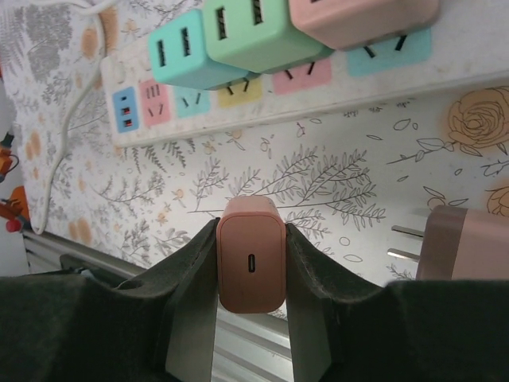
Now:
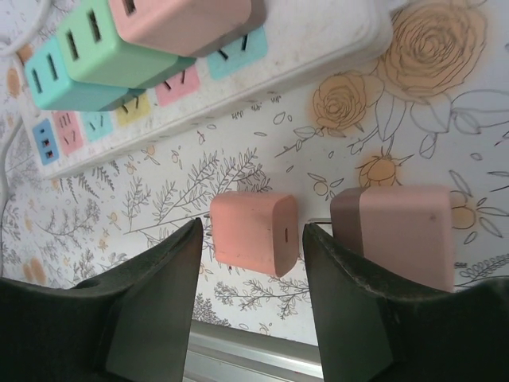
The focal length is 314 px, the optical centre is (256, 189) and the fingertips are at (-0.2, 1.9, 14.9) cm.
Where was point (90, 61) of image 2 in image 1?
[240, 42]
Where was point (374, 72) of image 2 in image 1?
out of view
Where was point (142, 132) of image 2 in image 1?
[246, 117]
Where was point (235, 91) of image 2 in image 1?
[376, 92]
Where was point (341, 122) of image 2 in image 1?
[480, 139]
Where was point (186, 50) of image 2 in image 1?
[340, 43]
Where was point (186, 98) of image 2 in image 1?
[311, 90]
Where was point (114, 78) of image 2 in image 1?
[248, 61]
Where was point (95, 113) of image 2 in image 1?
[194, 90]
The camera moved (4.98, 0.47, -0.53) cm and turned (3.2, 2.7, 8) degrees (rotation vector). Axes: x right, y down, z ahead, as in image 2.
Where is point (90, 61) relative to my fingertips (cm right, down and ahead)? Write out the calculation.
Match in image 1: (240, 42)
Lens distortion: small
With the camera's turn undone = (240, 42) rotated by (-3.2, -2.7, -8) degrees = (207, 67)
Shift in x = 207 - 90 = 117 px
Pixels from centre = 207 - 256 = -49 px
Depth = (focal length * move right - pixels from centre * move ahead) / shift = (314 * 4.98 - (-49) * (-0.53)) / 117 = (1563.72 - 25.97) / 117 = 1537.75 / 117 = 13.1 cm
Right of the camera = (x - centre x) * depth / focal length = (90 - 256) * 13.1 / 314 = -6.9 cm
Down from the camera = (y - centre y) * depth / focal length = (61 - 189) * 13.1 / 314 = -5.3 cm
Offset = (right, down, depth) - fingertips = (-6.9, -5.3, 13.1) - (-0.2, 1.9, 14.9) = (-6.7, -7.2, -1.8) cm
Would closing now pinch that exact spot? no
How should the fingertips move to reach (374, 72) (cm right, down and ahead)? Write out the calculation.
Match in image 1: out of view, so can't triangulate
Depth by eye: about 13.9 cm
Right of the camera = (x - centre x) * depth / focal length = (374 - 256) * 13.9 / 314 = 5.2 cm
Down from the camera = (y - centre y) * depth / focal length = (72 - 189) * 13.9 / 314 = -5.2 cm
Offset = (right, down, depth) - fingertips = (5.2, -5.2, 13.9) - (-0.2, 1.9, 14.9) = (5.4, -7.1, -1.0) cm
Would closing now pinch that exact spot? no
